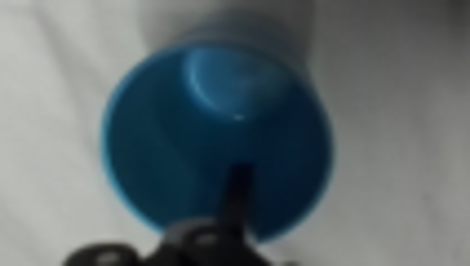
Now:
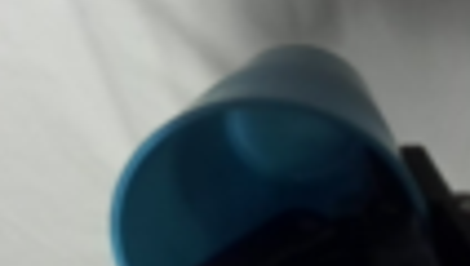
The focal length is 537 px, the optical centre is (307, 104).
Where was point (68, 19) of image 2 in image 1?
out of view
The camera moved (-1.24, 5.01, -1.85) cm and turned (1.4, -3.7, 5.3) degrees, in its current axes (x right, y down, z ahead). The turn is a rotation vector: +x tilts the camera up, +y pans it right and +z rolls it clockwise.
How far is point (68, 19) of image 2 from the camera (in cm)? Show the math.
Match in image 1: out of view, so can't triangulate
Depth ≈ 28.5 cm
